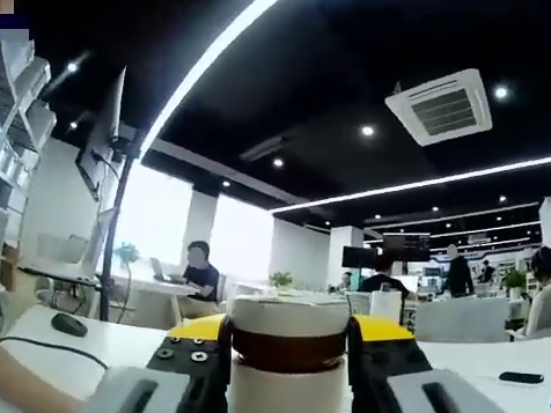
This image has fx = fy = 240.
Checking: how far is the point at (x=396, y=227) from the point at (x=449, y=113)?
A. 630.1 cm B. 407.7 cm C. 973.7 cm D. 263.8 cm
B
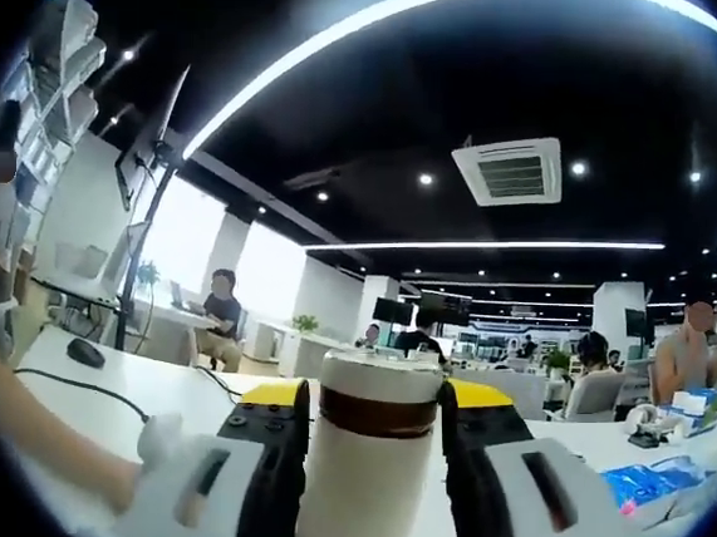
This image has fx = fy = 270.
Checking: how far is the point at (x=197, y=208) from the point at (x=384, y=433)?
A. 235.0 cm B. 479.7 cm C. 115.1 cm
B
